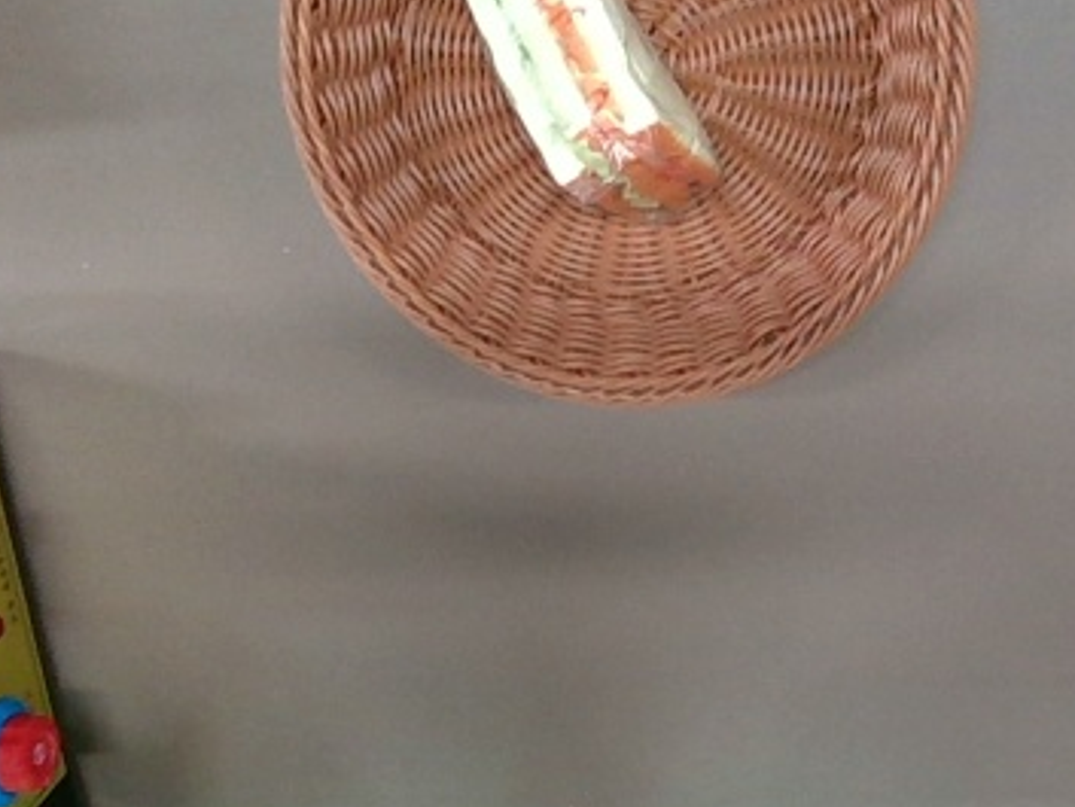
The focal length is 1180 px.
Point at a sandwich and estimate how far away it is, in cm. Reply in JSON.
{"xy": [610, 123], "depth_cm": 43.8}
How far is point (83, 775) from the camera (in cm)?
70.9
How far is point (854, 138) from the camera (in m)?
0.542
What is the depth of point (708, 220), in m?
0.561
